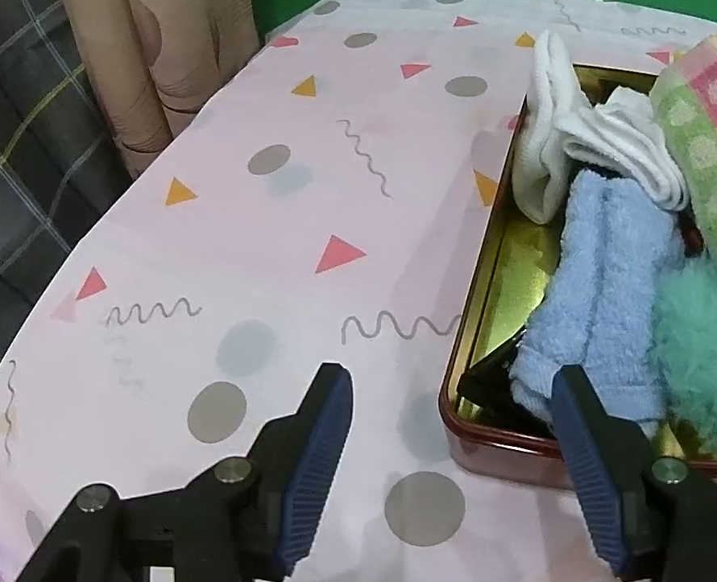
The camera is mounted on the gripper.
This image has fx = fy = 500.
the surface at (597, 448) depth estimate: 8.3 centimeters
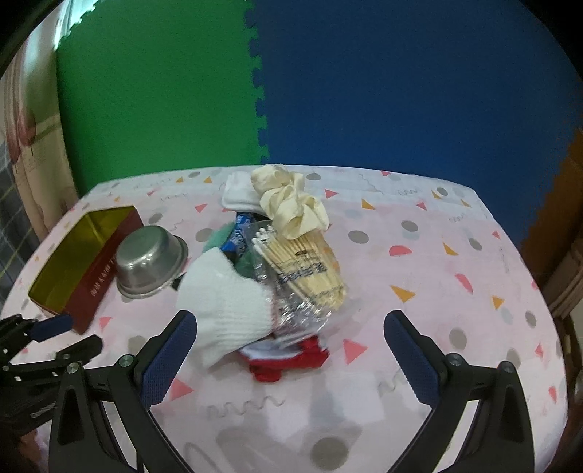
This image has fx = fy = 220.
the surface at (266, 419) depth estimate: 15.0 centimeters
